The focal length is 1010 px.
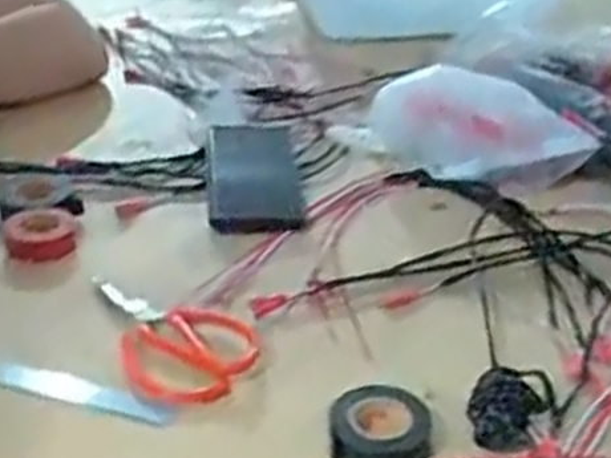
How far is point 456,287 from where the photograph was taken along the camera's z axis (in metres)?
0.722

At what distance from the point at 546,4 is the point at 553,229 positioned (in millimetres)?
455

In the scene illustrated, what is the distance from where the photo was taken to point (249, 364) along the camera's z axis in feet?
2.151

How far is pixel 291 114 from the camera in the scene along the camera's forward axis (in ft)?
3.326

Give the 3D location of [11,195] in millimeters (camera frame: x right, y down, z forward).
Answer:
(-234, -26, 828)

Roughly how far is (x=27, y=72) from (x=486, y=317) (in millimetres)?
610

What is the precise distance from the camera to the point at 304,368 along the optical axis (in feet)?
2.144

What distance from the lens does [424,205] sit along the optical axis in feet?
2.804

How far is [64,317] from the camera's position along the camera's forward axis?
70.3cm

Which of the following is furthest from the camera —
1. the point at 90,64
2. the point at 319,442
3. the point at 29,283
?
the point at 90,64

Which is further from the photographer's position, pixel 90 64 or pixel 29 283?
pixel 90 64

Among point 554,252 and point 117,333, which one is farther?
point 554,252

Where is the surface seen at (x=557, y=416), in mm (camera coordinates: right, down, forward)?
(154, 115, 612)

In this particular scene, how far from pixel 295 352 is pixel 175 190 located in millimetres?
236

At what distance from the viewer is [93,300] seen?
72.3cm

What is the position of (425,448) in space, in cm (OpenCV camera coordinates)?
(7.0, 12.9, 59.0)

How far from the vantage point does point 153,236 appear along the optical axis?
798 mm

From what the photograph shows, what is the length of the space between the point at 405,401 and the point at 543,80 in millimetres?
501

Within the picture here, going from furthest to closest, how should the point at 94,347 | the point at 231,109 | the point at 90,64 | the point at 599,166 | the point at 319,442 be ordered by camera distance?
the point at 90,64 → the point at 231,109 → the point at 599,166 → the point at 94,347 → the point at 319,442

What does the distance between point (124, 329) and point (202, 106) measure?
356mm

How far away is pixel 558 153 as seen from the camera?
869mm

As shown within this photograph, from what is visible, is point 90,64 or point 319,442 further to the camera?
point 90,64

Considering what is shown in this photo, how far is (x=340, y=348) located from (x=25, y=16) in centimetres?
57.1
